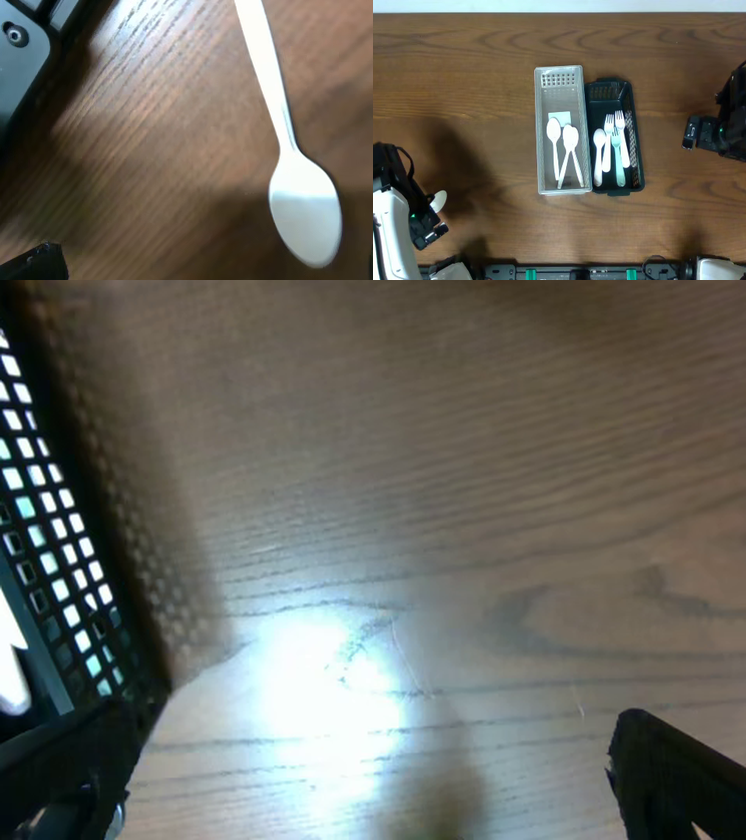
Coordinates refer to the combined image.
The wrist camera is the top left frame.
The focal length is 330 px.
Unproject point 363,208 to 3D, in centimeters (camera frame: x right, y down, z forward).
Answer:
(10.7, 4.1, 18.7)

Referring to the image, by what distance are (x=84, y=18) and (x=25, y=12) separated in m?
0.03

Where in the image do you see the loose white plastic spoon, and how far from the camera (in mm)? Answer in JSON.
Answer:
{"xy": [305, 212], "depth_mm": 189}

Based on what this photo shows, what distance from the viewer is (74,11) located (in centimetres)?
15.9

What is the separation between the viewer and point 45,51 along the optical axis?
15.4 centimetres

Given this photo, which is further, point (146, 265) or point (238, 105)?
point (146, 265)

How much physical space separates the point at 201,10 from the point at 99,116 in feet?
0.26

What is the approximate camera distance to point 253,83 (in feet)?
0.57

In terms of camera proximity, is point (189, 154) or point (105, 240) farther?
point (105, 240)

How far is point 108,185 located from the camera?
0.20m

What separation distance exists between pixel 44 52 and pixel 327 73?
13.9 centimetres

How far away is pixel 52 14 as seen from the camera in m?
0.16

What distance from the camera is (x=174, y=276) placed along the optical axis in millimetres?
213

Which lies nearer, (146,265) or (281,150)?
(281,150)

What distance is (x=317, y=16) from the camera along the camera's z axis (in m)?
0.16

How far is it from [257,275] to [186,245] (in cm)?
5.1

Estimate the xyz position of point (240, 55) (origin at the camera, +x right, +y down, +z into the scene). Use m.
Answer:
(0.028, -0.044, 0.169)

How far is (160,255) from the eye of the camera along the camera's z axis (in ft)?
0.69
